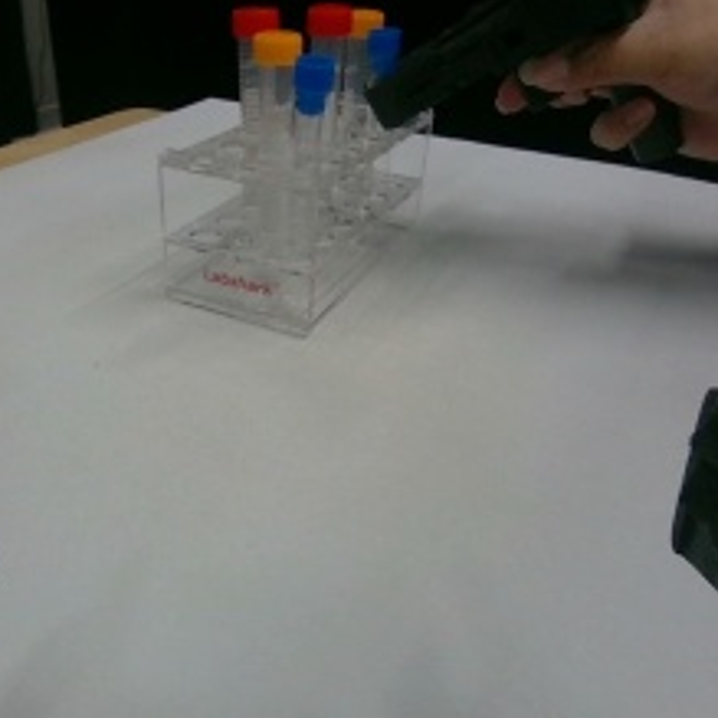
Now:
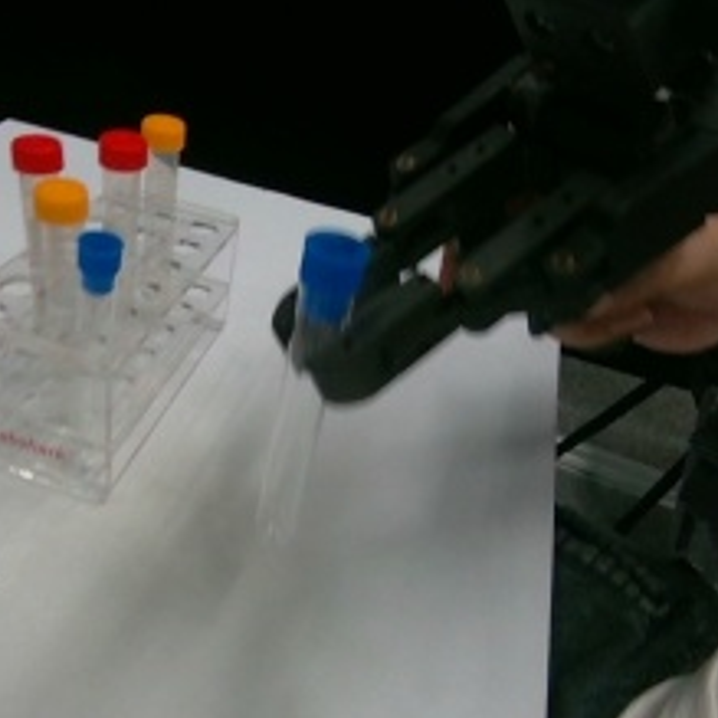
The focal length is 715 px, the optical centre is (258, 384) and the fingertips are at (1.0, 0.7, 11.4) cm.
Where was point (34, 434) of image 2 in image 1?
[243, 271]
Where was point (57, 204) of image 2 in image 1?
[274, 46]
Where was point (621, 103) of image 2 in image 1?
out of view
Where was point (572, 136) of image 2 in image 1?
out of view
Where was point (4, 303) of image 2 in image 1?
[223, 157]
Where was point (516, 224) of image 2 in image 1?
out of view
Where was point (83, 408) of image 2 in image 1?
[291, 234]
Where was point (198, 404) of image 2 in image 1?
[391, 278]
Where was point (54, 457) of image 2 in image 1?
[261, 292]
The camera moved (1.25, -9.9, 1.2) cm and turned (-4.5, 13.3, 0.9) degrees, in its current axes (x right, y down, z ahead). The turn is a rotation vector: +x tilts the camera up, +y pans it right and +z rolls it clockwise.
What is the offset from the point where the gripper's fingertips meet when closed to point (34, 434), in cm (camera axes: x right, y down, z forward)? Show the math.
Same point in image 1: (243, 271)
Lens distortion: small
Without the rotation = (243, 271) rotated by (4.5, -13.3, -0.9) degrees = (69, 209)
Parallax in y = 209 - 434 = -225 px
Pixels from centre = 209 - 384 = -175 px
Depth = (focal length * move down - pixels from centre * move ahead) / parallax = (715 * (-9.9) - (-175) * 1.2) / (-225) = (-7078.5 - (-210)) / (-225) = -6868.5 / (-225) = 30.5 cm
Right of the camera = (x - centre x) * depth / focal length = (34 - 258) * 30.5 / 715 = -9.6 cm
Down from the camera = (y - centre y) * depth / focal length = (434 - 384) * 30.5 / 715 = 2.1 cm
Offset = (right, down, depth) - fingertips = (-9.6, 2.1, 30.5) - (1.0, 0.7, 11.4) = (-10.6, 1.4, 19.1) cm
Between the fingers? no
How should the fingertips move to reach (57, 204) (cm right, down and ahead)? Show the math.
Same point in image 1: (274, 46)
Lens distortion: small
Without the rotation = (274, 46) rotated by (4.5, -13.3, -0.9) degrees = (97, -34)
Parallax in y = -34 - 204 = -238 px
Pixels from centre = -34 - 384 = -418 px
Depth = (focal length * move down - pixels from centre * move ahead) / parallax = (715 * (-9.9) - (-418) * 1.2) / (-238) = (-7078.5 - (-501.6)) / (-238) = -6576.9 / (-238) = 27.6 cm
Right of the camera = (x - centre x) * depth / focal length = (57 - 258) * 27.6 / 715 = -7.8 cm
Down from the camera = (y - centre y) * depth / focal length = (204 - 384) * 27.6 / 715 = -6.9 cm
Offset = (right, down, depth) - fingertips = (-7.8, -6.9, 27.6) - (1.0, 0.7, 11.4) = (-8.8, -7.6, 16.2) cm
Between the fingers? no
